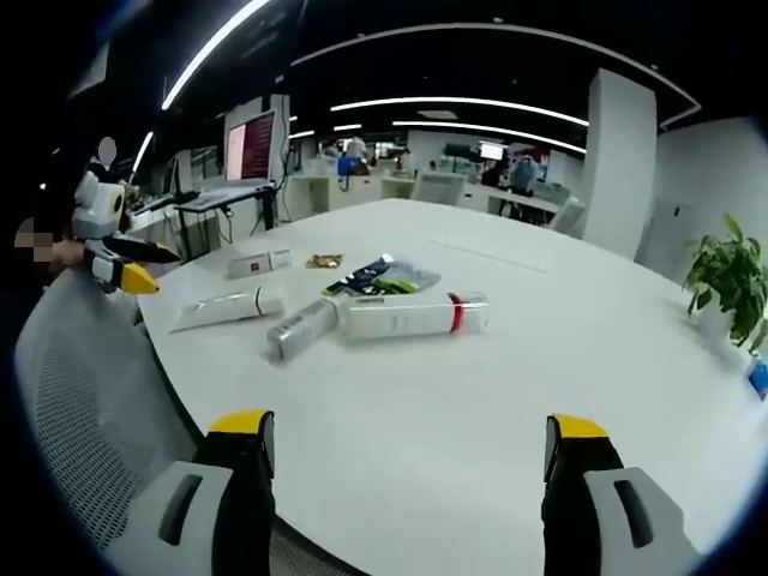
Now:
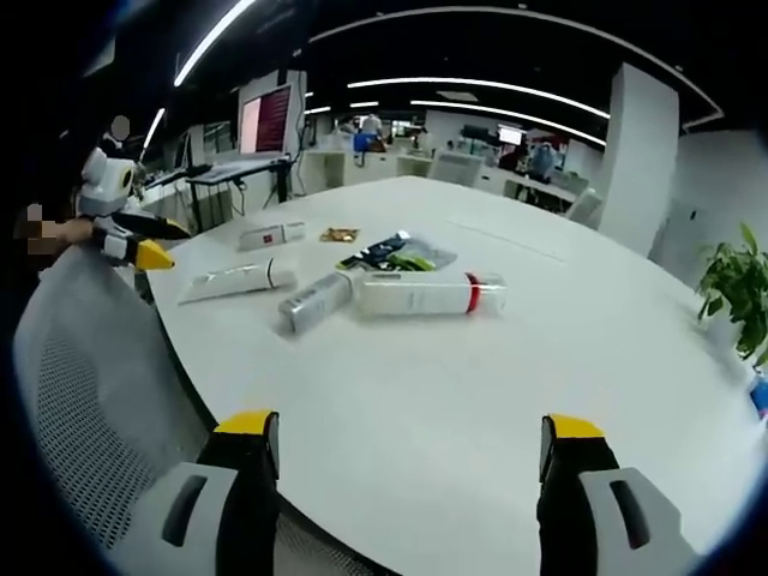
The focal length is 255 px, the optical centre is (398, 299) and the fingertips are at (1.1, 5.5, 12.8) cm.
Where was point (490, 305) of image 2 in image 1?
[473, 323]
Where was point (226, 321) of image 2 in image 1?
[216, 348]
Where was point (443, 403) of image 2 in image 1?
[430, 421]
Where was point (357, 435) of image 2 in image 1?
[347, 455]
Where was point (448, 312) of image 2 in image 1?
[432, 332]
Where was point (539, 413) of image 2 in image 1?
[537, 419]
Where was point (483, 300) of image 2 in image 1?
[466, 318]
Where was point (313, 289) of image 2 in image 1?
[300, 316]
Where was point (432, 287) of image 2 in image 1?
[415, 309]
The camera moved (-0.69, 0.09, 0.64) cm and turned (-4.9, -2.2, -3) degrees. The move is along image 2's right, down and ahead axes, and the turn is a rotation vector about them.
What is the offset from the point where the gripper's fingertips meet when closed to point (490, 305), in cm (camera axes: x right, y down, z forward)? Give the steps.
In image 1: (473, 323)
Lens distortion: small
Corrected for the turn = (473, 323) rotated by (4.9, 2.2, 3) degrees = (483, 305)
Shift in x = 483 - 490 = -7 px, too small to triangulate
Depth by eye ≈ 29.0 cm
Right of the camera ≈ 10.9 cm
Down from the camera ≈ 0.7 cm
Offset = (right, down, depth) - fingertips = (10.9, 0.7, 29.0) - (1.1, 5.5, 12.8) = (9.8, -4.8, 16.2) cm
Would closing now pinch that exact spot? no
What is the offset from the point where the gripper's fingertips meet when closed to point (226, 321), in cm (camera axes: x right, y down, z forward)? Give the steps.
In image 1: (216, 348)
Lens distortion: too large to triangulate
Depth by eye ≈ 24.5 cm
Right of the camera ≈ -20.0 cm
Down from the camera ≈ 2.4 cm
Offset = (right, down, depth) - fingertips = (-20.0, 2.4, 24.5) - (1.1, 5.5, 12.8) = (-21.1, -3.1, 11.7) cm
Would closing now pinch that exact spot? no
